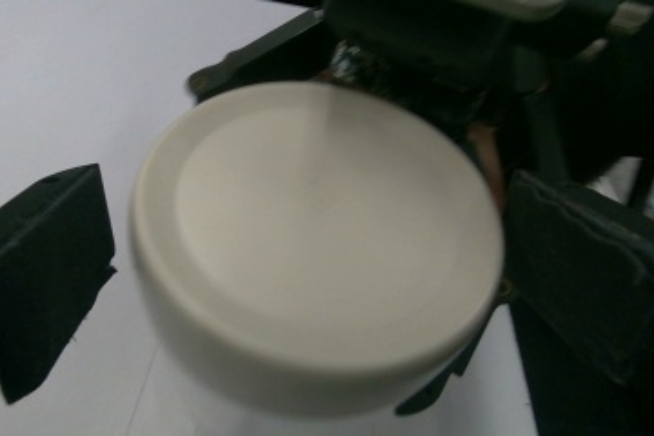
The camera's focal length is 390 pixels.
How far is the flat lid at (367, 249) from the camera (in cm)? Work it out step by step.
Physical size ≈ 7.1 cm
Edges: (135, 249), (502, 249)
Size in pixels = 502 - 135 = 367 px
Distance = focal length * physical size / size in pixels = 390 * 7.1 / 367 = 7.5 cm
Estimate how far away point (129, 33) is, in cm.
39.4
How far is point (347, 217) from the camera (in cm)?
8.2
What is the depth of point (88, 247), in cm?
8.0
